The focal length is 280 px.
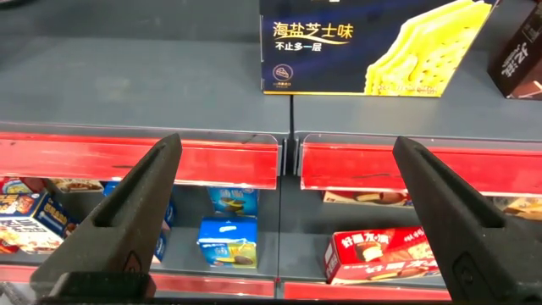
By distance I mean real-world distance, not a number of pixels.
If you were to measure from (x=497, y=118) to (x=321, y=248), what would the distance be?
0.414 m

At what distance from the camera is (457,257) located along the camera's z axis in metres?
0.082

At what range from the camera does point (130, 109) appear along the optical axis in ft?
0.807

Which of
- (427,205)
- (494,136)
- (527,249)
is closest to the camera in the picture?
(527,249)

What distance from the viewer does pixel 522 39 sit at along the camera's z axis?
0.239 meters

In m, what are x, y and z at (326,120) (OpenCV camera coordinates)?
(0.048, -0.027, 0.237)

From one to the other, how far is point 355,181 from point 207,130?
5.22 inches

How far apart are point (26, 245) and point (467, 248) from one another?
0.685 m

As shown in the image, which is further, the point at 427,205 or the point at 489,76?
the point at 489,76

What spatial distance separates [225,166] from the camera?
0.783 feet

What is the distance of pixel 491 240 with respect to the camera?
0.072 m

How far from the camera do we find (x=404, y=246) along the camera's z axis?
1.535ft

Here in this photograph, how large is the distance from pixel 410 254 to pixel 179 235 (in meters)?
0.443

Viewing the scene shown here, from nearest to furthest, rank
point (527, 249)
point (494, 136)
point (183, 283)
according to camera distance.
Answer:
point (527, 249)
point (494, 136)
point (183, 283)

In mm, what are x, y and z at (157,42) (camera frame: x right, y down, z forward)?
(-128, -124, 313)

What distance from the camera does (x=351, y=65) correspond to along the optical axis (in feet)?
0.763

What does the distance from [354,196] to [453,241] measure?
21.56 inches

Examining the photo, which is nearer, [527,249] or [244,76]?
[527,249]

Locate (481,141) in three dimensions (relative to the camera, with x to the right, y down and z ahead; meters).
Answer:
(0.171, -0.008, 0.221)

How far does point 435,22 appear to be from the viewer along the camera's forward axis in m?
0.203

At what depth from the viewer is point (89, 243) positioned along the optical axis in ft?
0.230

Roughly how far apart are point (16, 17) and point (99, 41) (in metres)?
0.140
